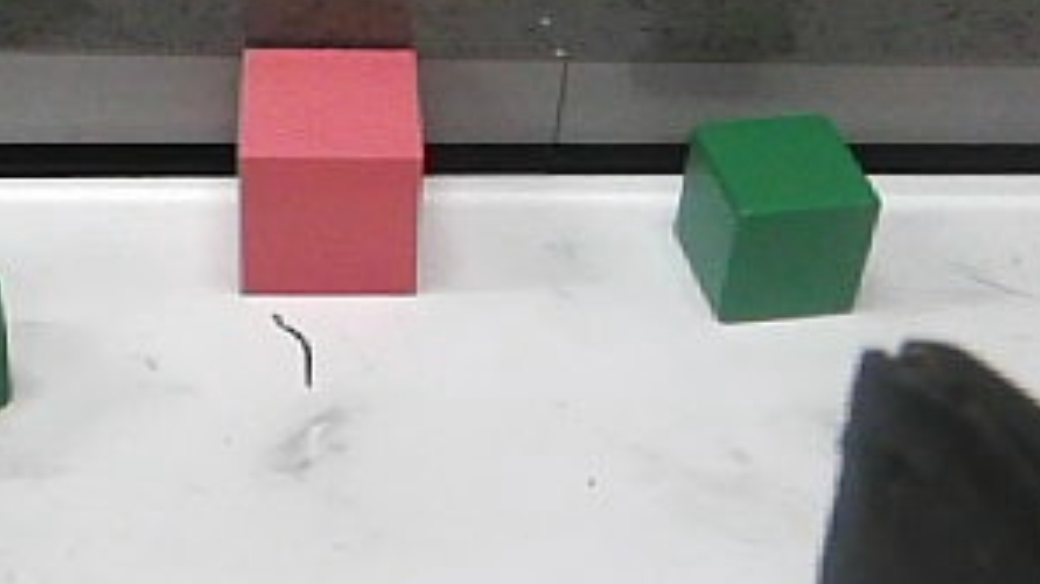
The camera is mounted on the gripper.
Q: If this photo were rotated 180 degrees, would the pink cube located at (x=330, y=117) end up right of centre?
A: yes
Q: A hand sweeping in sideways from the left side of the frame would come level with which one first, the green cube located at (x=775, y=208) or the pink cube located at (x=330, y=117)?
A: the pink cube
